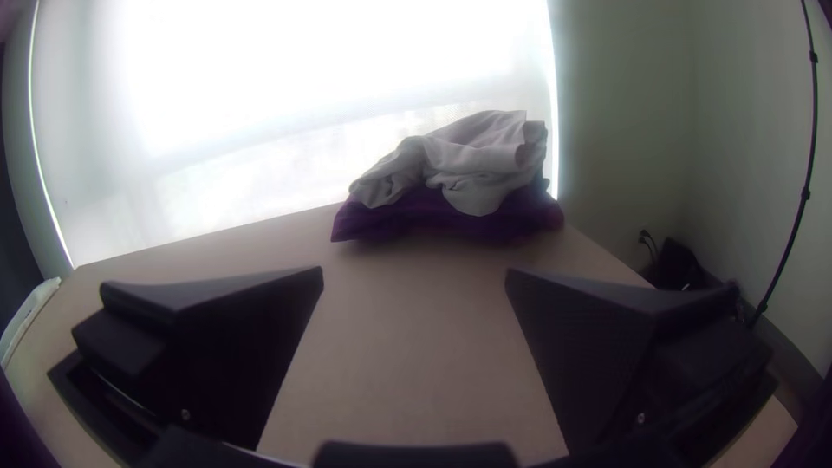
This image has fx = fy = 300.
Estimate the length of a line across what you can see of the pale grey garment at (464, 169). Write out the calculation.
Physical size ≈ 23.9 cm
Opposite edges: (365, 204), (545, 141)
Apparent size = sqrt((545 - 365)^2 + (204 - 141)^2) = 191 px
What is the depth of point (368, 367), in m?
0.21
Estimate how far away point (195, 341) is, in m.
0.04
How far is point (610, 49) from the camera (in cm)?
70.4
